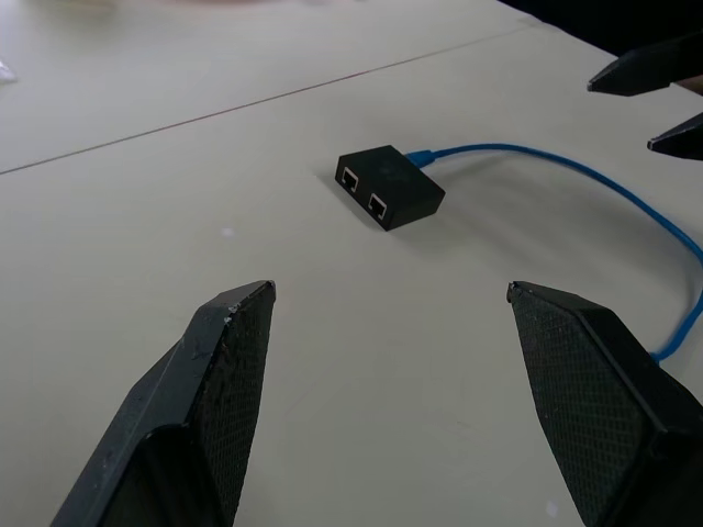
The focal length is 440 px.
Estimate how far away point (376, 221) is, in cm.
25.7
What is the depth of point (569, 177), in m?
0.335
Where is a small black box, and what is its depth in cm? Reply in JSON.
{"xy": [393, 191], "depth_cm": 25.0}
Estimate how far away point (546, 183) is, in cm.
32.2
